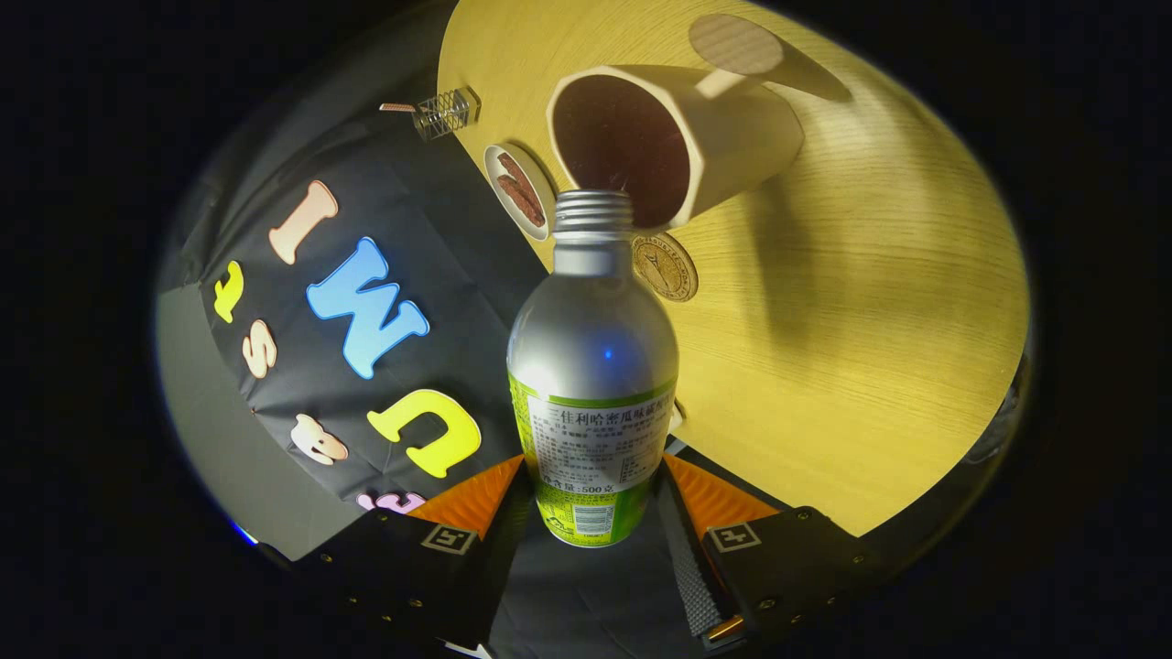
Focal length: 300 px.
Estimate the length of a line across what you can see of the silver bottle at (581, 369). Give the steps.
Real size ≈ 5.8 cm
Endpoints: (509, 381), (679, 355)
Size in pixels = √((679 - 509)² + (381 - 355)²) = 172 px
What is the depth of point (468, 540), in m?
0.064
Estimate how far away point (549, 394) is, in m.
0.090
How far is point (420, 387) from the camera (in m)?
0.728
